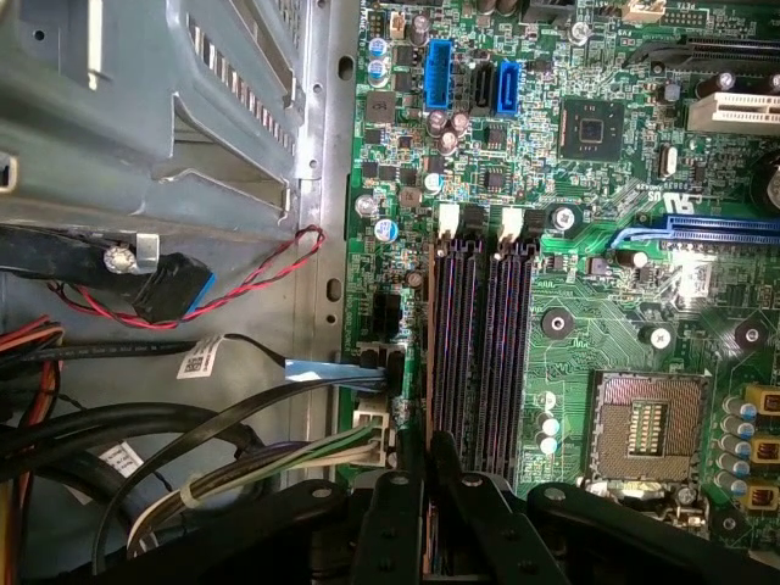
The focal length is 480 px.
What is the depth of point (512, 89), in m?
0.169
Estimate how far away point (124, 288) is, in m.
0.128
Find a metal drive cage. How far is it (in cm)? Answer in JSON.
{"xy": [184, 110], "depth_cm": 7.8}
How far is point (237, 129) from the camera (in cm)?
10.6
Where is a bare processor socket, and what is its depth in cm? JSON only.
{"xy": [646, 421], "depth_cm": 18.4}
